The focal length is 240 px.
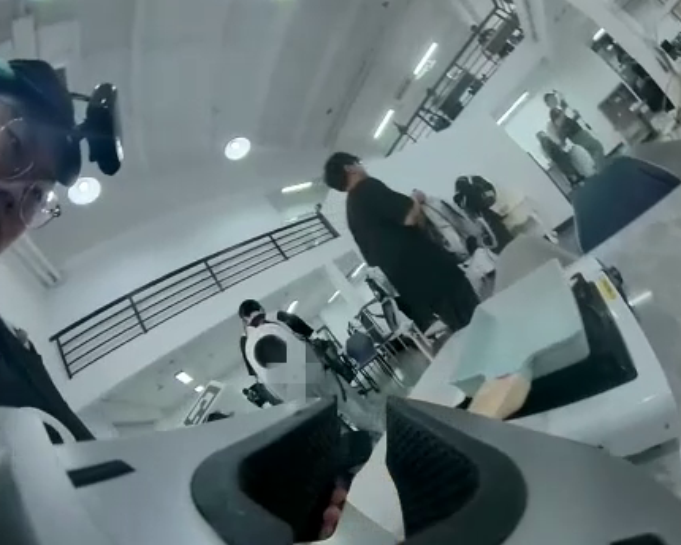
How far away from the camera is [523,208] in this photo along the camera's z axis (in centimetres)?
269.9

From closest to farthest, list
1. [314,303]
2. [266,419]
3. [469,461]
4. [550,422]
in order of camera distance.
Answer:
[469,461]
[266,419]
[550,422]
[314,303]

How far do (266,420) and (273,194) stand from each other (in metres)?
6.035

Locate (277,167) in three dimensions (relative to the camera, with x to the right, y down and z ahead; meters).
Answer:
(-1.489, -2.468, 5.325)

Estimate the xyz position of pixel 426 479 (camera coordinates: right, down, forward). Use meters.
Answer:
(0.029, 0.074, 0.065)

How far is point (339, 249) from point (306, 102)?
330.2cm

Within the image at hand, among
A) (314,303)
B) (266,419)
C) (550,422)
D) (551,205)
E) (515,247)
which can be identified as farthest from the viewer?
(314,303)

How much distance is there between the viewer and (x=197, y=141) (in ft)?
11.653

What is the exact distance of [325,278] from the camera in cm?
507.8

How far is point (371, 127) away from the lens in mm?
5452

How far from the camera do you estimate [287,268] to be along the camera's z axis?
4.567 m

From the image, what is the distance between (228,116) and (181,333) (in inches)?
144.78

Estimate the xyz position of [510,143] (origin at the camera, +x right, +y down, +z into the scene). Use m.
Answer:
(2.441, -1.915, 2.750)

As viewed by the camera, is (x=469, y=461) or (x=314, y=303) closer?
(x=469, y=461)

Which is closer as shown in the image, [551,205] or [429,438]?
[429,438]

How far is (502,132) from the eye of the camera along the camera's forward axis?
279.6 cm

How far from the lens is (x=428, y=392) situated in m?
0.519

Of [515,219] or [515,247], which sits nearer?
[515,247]

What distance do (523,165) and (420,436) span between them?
3983mm

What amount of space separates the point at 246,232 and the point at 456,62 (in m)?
5.562

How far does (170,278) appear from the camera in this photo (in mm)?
3477

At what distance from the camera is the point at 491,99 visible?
352.5 cm

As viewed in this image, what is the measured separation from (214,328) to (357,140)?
17.716 feet
